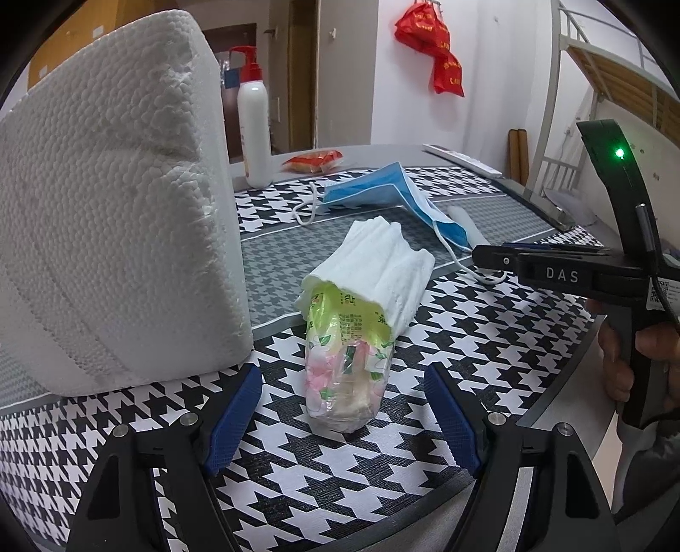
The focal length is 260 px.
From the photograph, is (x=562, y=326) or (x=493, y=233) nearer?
(x=562, y=326)

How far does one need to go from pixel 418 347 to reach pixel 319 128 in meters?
2.080

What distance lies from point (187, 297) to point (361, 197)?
206 millimetres

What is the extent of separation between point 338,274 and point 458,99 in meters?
1.804

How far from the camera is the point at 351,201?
0.258m

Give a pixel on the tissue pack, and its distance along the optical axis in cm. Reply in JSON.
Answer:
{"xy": [353, 353], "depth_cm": 10.3}

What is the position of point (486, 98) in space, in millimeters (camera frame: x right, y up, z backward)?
(1024, 1399, -1250)

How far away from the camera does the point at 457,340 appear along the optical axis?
151 millimetres

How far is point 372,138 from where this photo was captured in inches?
48.35

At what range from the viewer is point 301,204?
276 mm

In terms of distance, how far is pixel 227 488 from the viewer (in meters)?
0.087

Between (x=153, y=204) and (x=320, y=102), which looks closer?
(x=153, y=204)

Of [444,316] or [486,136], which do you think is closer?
[444,316]

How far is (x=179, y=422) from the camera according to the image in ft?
0.214

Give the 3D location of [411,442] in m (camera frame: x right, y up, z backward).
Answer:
(0.033, -0.071, -0.108)

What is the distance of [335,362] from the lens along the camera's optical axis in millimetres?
102

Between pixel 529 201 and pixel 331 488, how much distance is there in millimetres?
449

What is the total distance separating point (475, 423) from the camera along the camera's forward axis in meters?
0.066

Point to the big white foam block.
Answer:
(115, 221)
